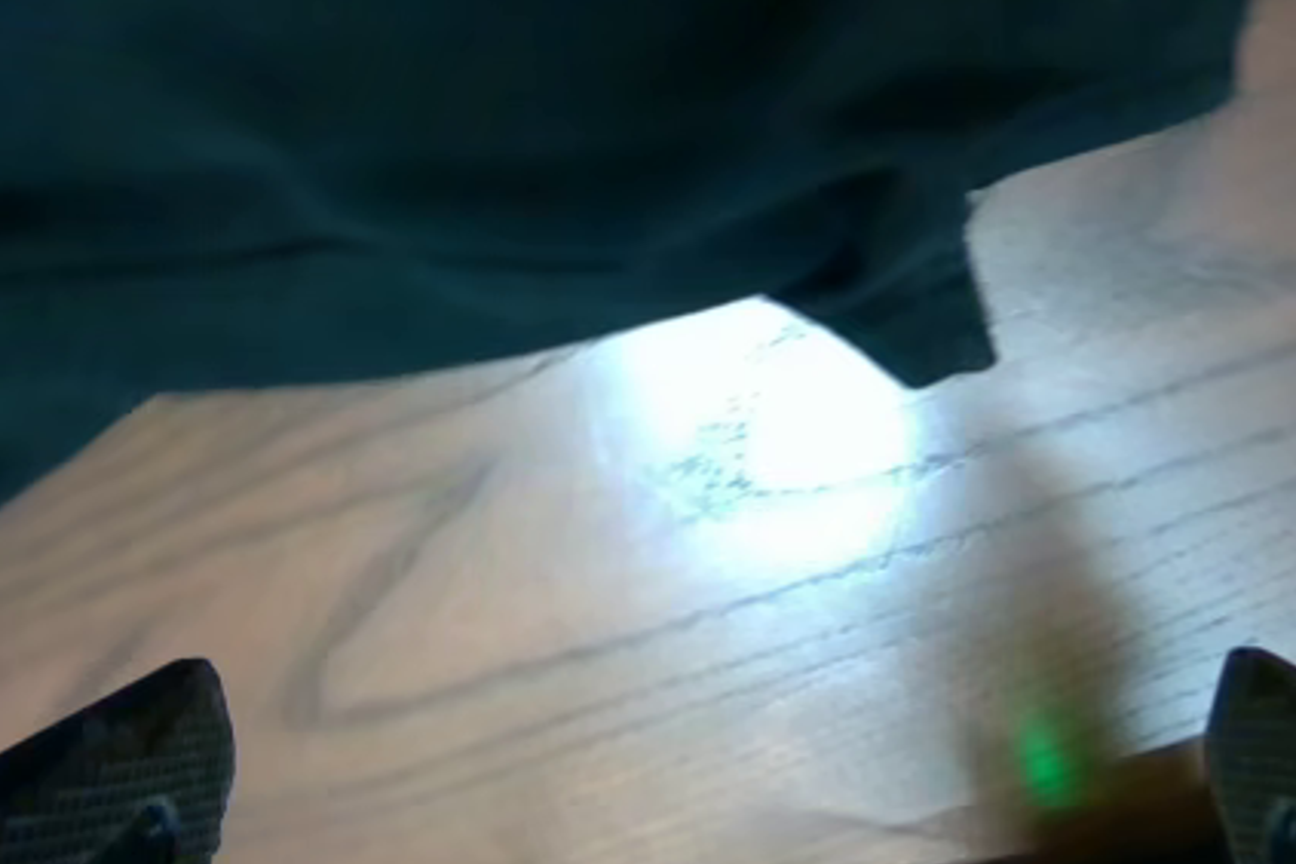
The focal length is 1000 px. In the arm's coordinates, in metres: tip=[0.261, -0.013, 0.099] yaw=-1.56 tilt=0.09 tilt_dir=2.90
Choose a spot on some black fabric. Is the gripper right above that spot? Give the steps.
Black fabric: at (240, 105)
Where the gripper would land: (726, 285)
Offset right in the picture ≈ -0.085 m
Offset up in the picture ≈ 0.033 m
Picture right, in the arm's axes = (cos(yaw), sin(yaw)) = (cos(-1.56), sin(-1.56)) = (0.011, -1.000)
Picture up, in the arm's axes = (-sin(yaw), cos(yaw)) = (1.000, 0.011)
Move = offset right * picture right + offset up * picture up = -0.085 * (0.011, -1.000) + 0.033 * (1.000, 0.011) = (0.032, 0.085) m
Goal = tip + move = (0.261, -0.013) + (0.032, 0.085) = (0.293, 0.072) m
Length of the move = sqrt(0.032^2 + 0.085^2) = 0.091 m
Lined up (within 0.02 m)? 0.091 >= 0.02, so no
